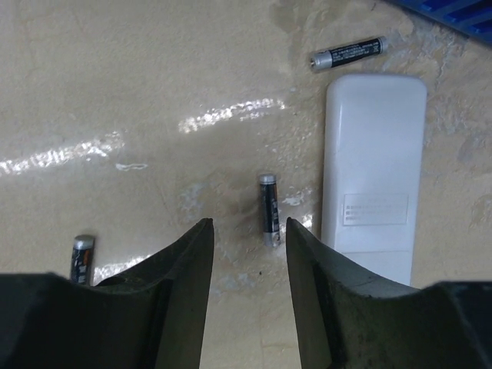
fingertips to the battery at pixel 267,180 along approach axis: 31mm
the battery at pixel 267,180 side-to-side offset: right by 10mm
